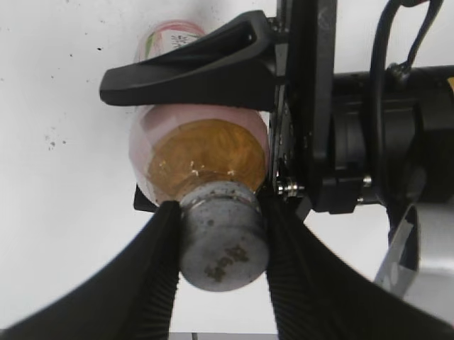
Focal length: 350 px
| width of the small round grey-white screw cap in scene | 25 mm. |
